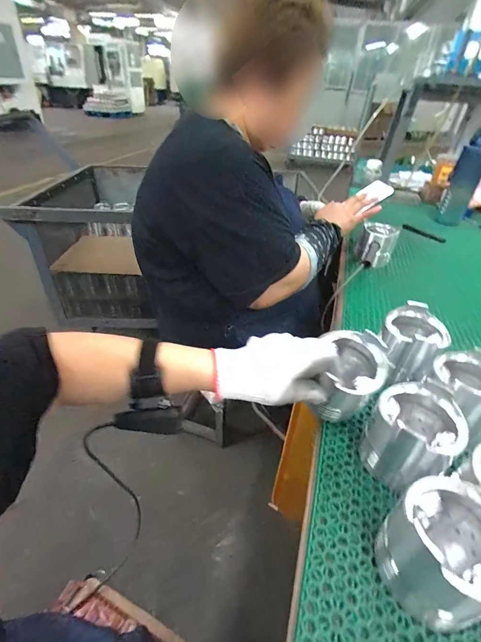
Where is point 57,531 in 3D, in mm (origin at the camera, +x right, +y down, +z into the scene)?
(-517, 591, 894)

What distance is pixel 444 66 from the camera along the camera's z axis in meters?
1.112

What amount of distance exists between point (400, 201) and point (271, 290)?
3.322ft

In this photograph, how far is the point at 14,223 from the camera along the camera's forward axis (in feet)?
3.311

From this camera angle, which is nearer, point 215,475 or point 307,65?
point 307,65

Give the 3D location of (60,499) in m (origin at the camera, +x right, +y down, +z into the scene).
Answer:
(-0.528, 0.520, 0.926)

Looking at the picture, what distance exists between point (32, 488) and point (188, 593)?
522mm

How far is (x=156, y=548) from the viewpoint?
88.2 centimetres

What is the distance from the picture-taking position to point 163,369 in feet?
1.077

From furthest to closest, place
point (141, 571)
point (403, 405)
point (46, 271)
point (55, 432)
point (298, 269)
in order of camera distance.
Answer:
point (46, 271) > point (55, 432) > point (141, 571) > point (298, 269) > point (403, 405)

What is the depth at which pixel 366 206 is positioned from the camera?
76.4 centimetres

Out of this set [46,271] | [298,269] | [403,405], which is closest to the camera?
[403,405]

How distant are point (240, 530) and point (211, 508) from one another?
10.3cm

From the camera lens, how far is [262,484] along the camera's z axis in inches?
41.25

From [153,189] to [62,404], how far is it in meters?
0.472

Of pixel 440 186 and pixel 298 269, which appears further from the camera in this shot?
pixel 440 186

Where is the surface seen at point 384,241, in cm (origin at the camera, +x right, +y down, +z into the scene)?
(33.8, -18.8, 75.7)

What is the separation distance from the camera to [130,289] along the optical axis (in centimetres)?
126.2

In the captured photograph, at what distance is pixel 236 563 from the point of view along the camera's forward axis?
2.843 feet

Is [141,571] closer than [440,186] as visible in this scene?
Yes

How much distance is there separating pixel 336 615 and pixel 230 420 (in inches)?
36.44

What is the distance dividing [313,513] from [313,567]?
45mm

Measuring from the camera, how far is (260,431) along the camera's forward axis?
123.3 cm
